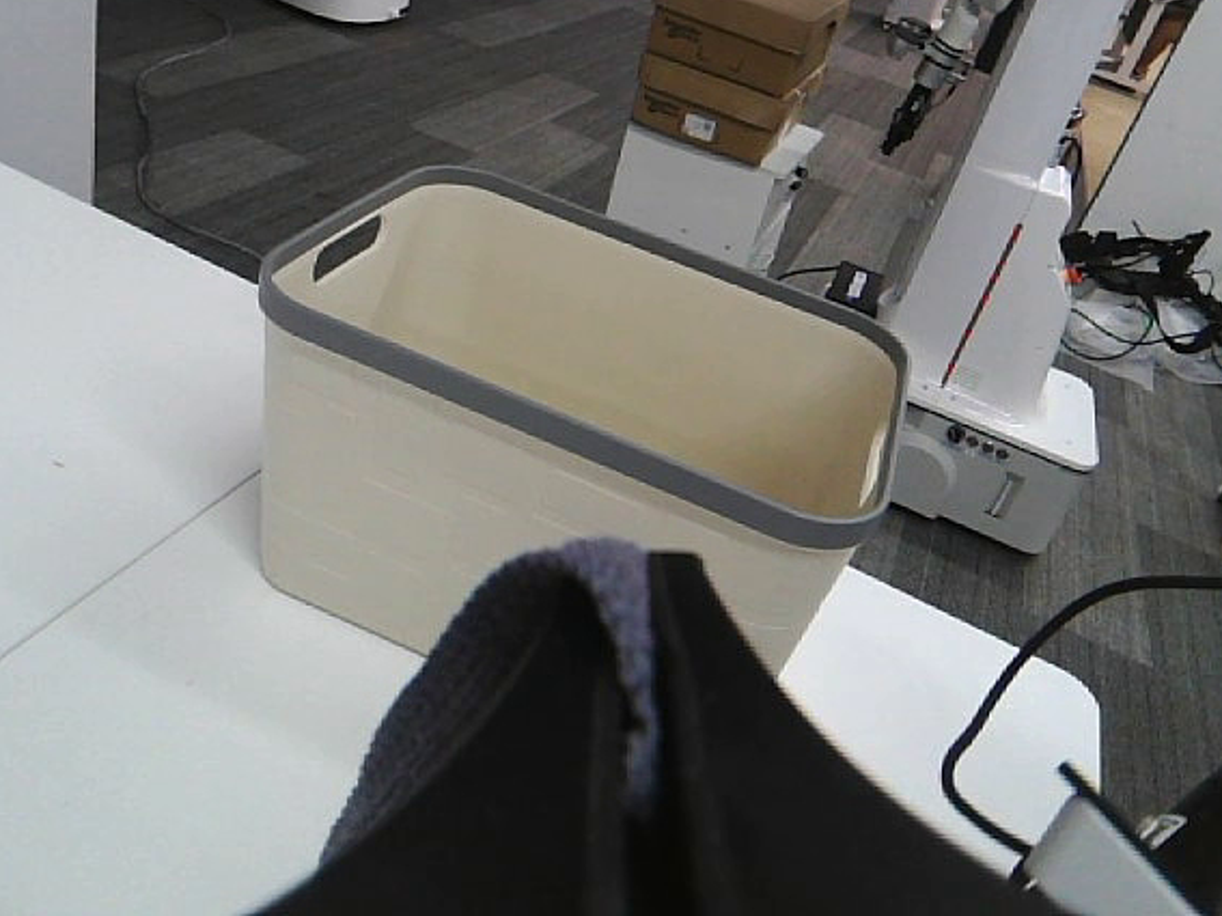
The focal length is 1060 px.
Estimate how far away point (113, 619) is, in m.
0.617
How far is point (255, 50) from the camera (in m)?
3.637
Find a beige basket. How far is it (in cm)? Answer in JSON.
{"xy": [550, 466], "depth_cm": 54.6}
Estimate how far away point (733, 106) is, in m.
2.078
